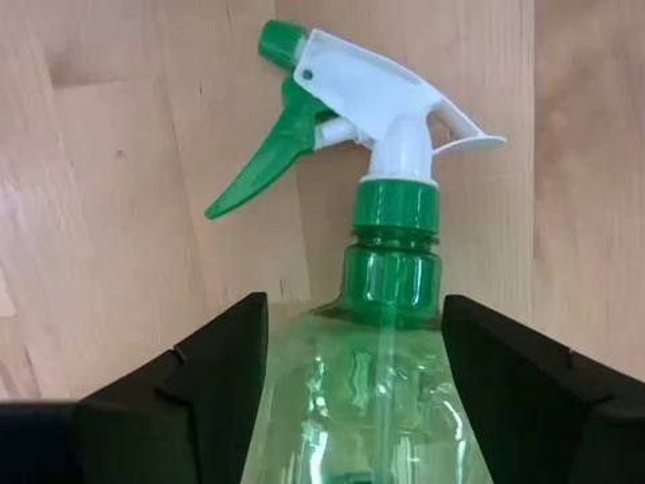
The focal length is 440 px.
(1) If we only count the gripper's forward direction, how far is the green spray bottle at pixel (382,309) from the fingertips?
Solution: 0.012m in the pointing direction.
